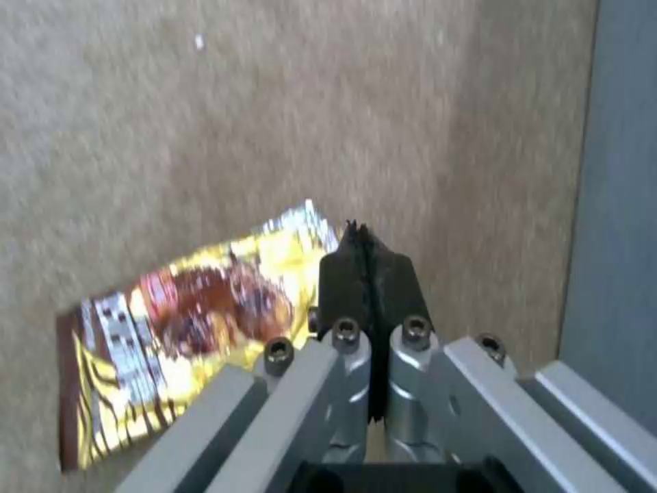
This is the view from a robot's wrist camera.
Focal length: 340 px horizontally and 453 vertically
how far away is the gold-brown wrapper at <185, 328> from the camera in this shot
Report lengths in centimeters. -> Depth: 21.9 cm.
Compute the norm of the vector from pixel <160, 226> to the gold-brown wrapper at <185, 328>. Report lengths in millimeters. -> Estimated: 61 mm.
